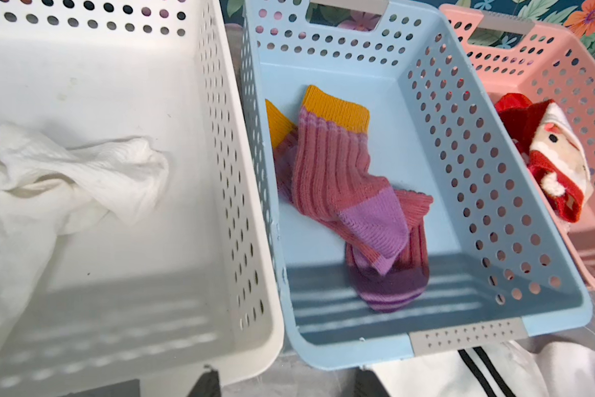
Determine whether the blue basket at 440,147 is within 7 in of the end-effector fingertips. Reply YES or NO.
NO

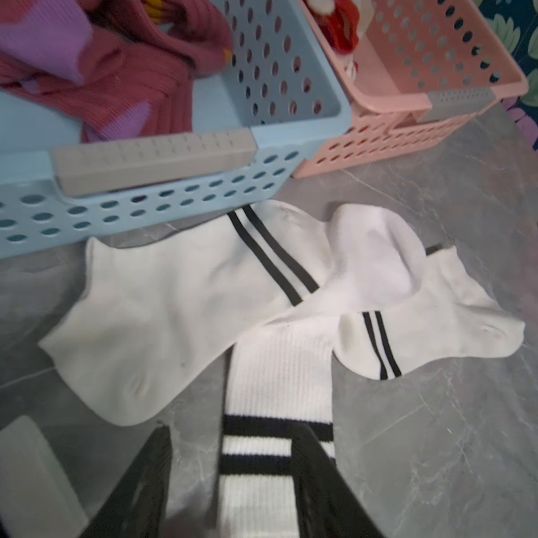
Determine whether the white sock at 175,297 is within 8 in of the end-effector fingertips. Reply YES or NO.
YES

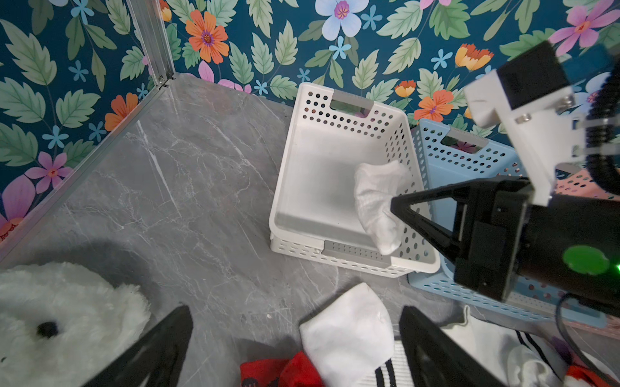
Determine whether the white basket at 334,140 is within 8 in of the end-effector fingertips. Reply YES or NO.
NO

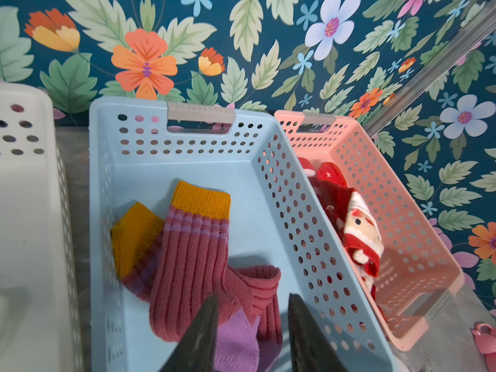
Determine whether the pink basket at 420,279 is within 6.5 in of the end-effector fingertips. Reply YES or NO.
NO

